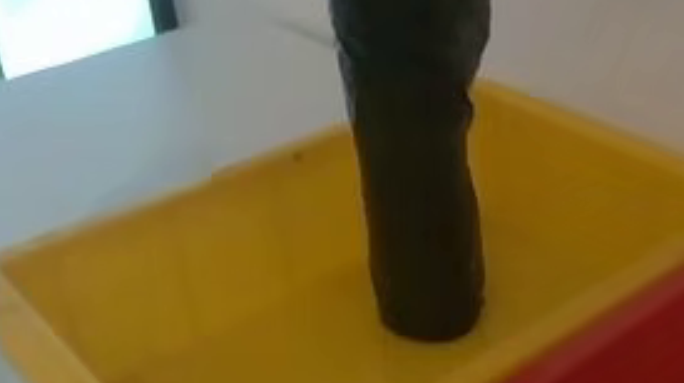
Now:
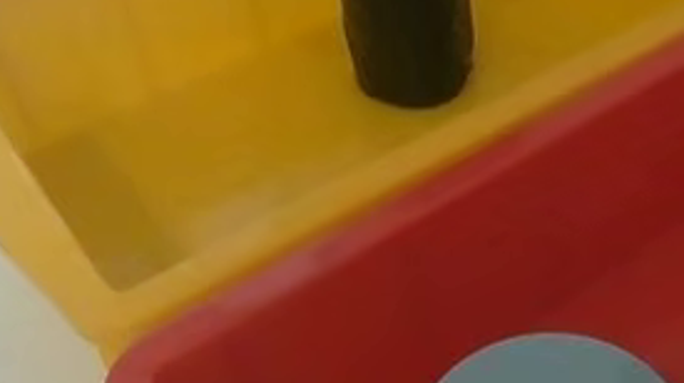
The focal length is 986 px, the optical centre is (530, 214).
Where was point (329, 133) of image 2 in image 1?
[359, 367]
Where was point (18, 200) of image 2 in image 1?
out of view
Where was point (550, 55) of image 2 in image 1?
[551, 290]
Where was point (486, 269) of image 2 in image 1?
out of view
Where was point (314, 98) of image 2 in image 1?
[342, 336]
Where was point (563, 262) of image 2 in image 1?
out of view
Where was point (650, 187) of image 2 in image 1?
out of view
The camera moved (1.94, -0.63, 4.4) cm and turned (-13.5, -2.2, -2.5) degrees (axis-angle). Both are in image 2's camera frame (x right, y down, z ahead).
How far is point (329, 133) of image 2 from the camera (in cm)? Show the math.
Match in image 1: (359, 367)
Lens distortion: small
Without the rotation = (359, 367) rotated by (13.5, 2.2, 2.5) degrees = (398, 126)
Shift in x = 398 - 329 = 69 px
Pixels from centre = 398 - 530 = -132 px
Depth = (focal length * move right - pixels from centre * move ahead) / shift = (986 * 1.94 - (-132) * 4.4) / 69 = (1912.84 - (-580.8)) / 69 = 2493.64 / 69 = 36.1 cm
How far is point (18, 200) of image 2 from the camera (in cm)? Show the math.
Match in image 1: out of view, so can't triangulate
Depth: about 24.2 cm
